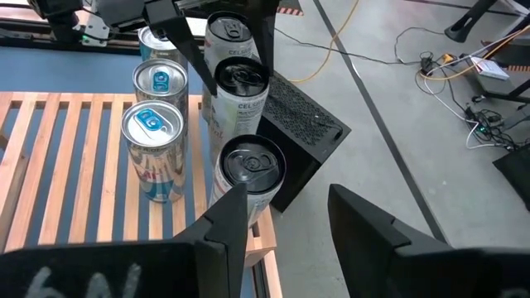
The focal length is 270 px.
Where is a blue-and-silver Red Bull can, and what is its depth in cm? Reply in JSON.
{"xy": [151, 120], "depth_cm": 23.7}
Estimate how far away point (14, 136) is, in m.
0.329
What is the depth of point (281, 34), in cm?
230.8
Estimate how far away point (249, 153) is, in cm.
21.8
